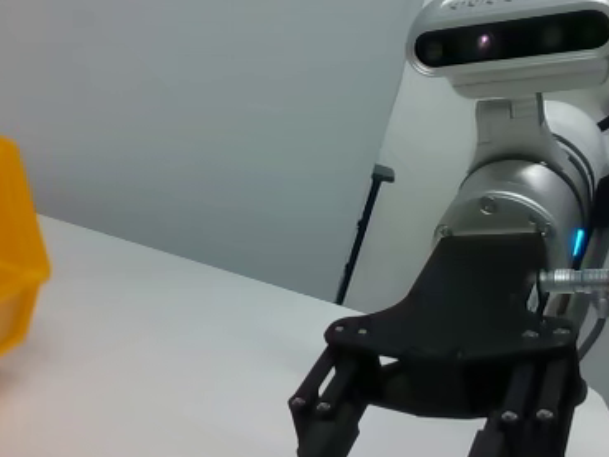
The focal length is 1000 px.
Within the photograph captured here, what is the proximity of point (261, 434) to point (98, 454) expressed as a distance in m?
0.102

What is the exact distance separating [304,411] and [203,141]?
0.517 m

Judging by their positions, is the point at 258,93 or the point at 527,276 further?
the point at 258,93

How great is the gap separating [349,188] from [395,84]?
103 mm

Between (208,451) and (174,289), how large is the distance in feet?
0.808

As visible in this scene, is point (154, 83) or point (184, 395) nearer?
point (184, 395)

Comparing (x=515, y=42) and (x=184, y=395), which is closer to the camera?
(x=515, y=42)

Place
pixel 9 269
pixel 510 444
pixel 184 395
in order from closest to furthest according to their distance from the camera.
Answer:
pixel 510 444
pixel 9 269
pixel 184 395

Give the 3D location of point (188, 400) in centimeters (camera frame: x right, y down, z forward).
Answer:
(-6.4, 9.5, 56.0)

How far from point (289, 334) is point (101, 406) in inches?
8.39

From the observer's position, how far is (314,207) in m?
0.913

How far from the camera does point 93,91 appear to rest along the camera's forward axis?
868 millimetres

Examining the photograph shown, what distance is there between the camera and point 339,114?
89.3cm

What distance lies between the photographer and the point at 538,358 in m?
0.393

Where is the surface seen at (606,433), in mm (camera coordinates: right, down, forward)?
(203, 138, 698)

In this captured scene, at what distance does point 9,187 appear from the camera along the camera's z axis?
1.636 feet

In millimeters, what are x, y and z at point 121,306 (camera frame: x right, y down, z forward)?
(-123, 52, 673)

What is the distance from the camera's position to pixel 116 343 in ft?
1.992

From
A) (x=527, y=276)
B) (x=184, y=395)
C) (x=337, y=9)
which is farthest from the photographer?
(x=337, y=9)

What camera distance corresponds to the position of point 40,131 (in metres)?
0.874

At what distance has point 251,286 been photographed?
800 mm

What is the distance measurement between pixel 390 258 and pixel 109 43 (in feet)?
6.123

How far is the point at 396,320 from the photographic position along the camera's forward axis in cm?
42.7
